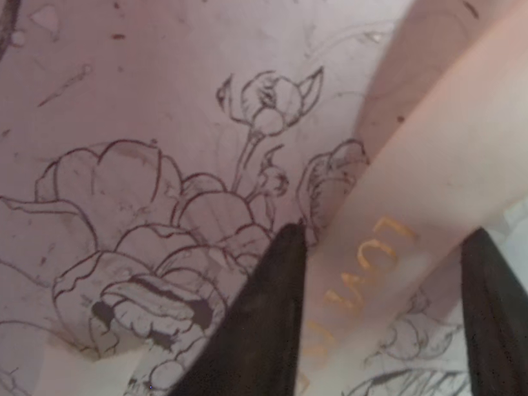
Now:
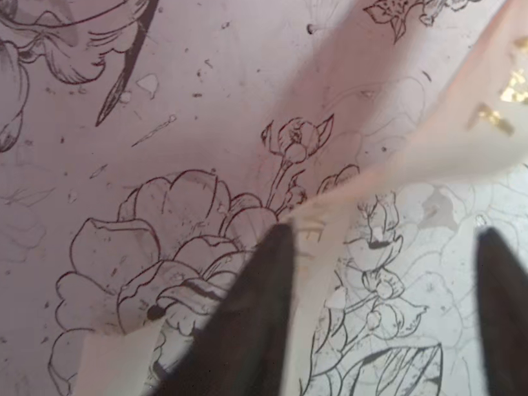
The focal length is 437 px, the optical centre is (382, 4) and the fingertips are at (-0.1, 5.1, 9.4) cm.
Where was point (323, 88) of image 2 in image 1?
[305, 28]
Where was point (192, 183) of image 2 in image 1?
[126, 157]
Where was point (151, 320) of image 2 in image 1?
[99, 322]
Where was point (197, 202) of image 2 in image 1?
[136, 182]
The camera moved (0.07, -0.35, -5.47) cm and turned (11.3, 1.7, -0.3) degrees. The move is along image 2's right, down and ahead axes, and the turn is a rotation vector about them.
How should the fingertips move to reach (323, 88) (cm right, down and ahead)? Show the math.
In image 1: (305, 28)
Lens distortion: small
Without the rotation = (305, 28) rotated by (-11.3, -1.7, 0.3) degrees = (289, 117)
Parallax in x = 289 - 323 = -34 px
Pixels from centre = 289 - 382 = -93 px
Depth = (focal length * move right - pixels from centre * move ahead) / parallax = (437 * 0.07 - (-93) * (-5.47)) / (-34) = (30.59 - 508.71) / (-34) = -478.12 / (-34) = 14.1 cm
Right of the camera: about -1.9 cm
Down from the camera: about 2.5 cm
Offset = (right, down, depth) - fingertips = (-1.9, 2.5, 14.1) - (-0.1, 5.1, 9.4) = (-1.8, -2.6, 4.7) cm
Between the fingers? no
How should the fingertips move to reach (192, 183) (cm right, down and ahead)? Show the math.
In image 1: (126, 157)
Lens distortion: small
Without the rotation = (126, 157) rotated by (-11.3, -1.7, 0.3) degrees = (81, 265)
Parallax in x = 81 - 192 = -111 px
Pixels from centre = 81 - 382 = -301 px
Depth = (focal length * move right - pixels from centre * move ahead) / parallax = (437 * 0.07 - (-301) * (-5.47)) / (-111) = (30.59 - 1646.47) / (-111) = -1615.88 / (-111) = 14.6 cm
Right of the camera: about -6.3 cm
Down from the camera: about 5.6 cm
Offset = (right, down, depth) - fingertips = (-6.3, 5.6, 14.6) - (-0.1, 5.1, 9.4) = (-6.2, 0.5, 5.2) cm
Between the fingers? no
